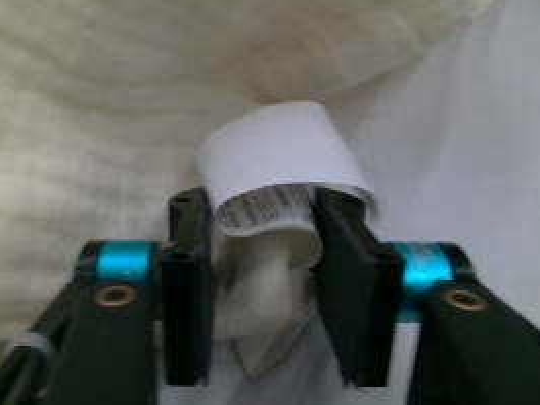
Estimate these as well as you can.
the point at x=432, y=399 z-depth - 7.2 cm
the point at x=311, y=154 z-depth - 9.7 cm
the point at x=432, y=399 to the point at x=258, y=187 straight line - 4.8 cm
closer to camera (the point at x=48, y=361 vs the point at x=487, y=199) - The point at x=48, y=361
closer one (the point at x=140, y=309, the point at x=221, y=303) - The point at x=140, y=309
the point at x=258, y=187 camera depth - 9.3 cm
